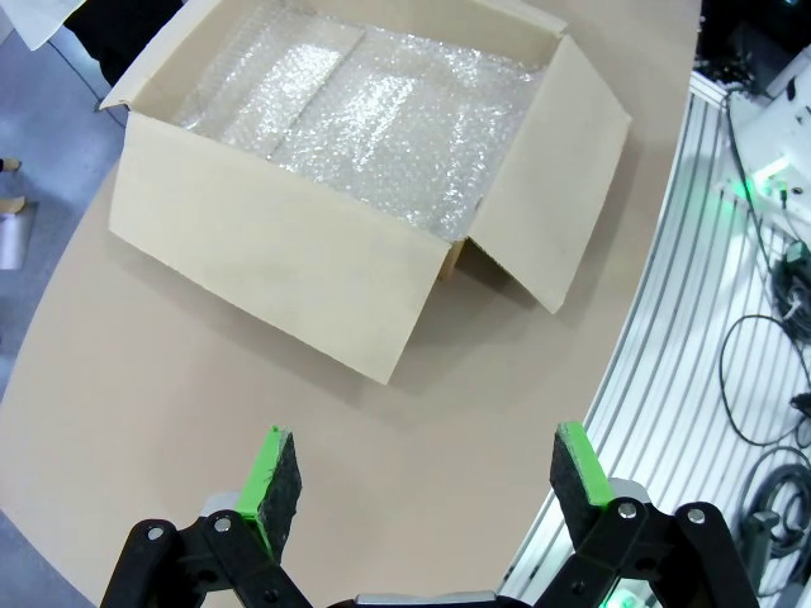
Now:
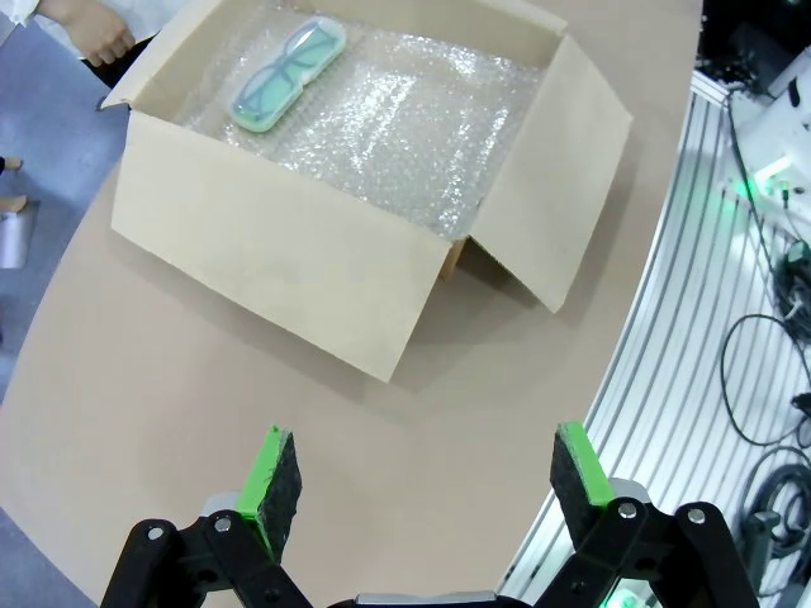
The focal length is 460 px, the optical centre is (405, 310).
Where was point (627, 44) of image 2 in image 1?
[626, 45]
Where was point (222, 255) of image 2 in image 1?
[221, 256]
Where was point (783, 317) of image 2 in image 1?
[782, 317]
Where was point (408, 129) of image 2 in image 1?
[410, 131]
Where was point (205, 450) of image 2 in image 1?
[205, 451]
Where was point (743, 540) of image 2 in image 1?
[742, 540]
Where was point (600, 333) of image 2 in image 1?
[599, 334]
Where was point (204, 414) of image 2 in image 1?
[204, 416]
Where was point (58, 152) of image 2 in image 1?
[57, 153]
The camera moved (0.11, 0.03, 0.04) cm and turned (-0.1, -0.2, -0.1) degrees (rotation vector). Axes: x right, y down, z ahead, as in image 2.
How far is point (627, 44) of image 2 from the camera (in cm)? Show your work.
Same point in image 1: (626, 45)
Lens distortion: too large to triangulate
Depth ~ 48.5 cm
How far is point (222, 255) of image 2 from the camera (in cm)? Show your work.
Same point in image 1: (221, 256)
Lens distortion: too large to triangulate
Depth ~ 38.6 cm
